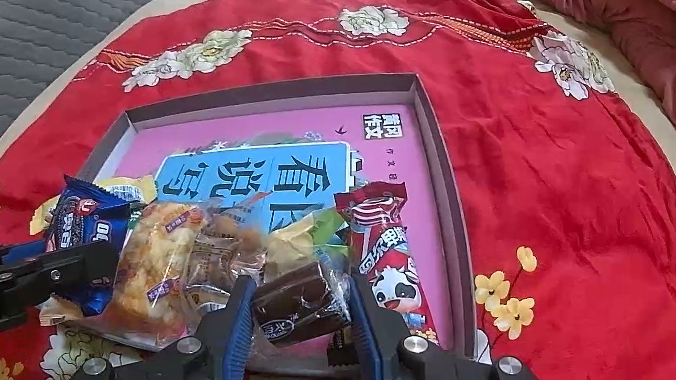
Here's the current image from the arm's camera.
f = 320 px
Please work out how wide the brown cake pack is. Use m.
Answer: 0.032
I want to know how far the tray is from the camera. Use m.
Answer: 0.198
